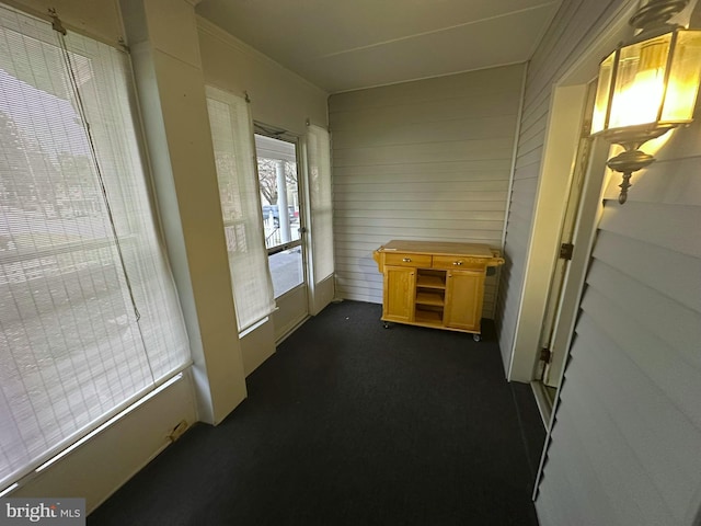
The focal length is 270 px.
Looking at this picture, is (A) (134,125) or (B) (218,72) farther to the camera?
(B) (218,72)

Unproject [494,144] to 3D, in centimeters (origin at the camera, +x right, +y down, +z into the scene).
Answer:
(142, -117, 268)

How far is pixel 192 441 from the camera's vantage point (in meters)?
1.66

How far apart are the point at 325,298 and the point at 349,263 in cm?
55

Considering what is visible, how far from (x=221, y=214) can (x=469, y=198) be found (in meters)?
2.41

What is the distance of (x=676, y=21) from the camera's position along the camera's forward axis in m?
0.69

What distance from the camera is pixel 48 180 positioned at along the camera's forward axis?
1060 millimetres

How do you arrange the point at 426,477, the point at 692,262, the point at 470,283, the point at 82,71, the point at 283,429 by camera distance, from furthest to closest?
the point at 470,283, the point at 283,429, the point at 426,477, the point at 82,71, the point at 692,262

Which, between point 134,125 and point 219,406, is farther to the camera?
point 219,406

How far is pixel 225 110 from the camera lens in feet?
5.98

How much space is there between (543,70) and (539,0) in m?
0.46

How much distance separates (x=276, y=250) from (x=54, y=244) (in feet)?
5.30

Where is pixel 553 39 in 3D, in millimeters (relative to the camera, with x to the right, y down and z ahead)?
(1314, -1441, 1752)

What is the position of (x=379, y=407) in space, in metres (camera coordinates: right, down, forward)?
(0.20, 1.01, 1.91)

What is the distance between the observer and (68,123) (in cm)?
110

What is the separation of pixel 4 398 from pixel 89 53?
1401 mm

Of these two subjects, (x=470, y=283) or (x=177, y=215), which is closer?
(x=177, y=215)

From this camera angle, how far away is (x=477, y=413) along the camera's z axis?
1.83 m

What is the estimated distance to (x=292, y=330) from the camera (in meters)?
2.93

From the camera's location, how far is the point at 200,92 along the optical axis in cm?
148

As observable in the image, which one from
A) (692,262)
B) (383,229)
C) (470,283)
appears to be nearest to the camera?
(692,262)

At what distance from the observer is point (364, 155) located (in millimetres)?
3139

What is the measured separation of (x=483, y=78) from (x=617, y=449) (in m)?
2.96
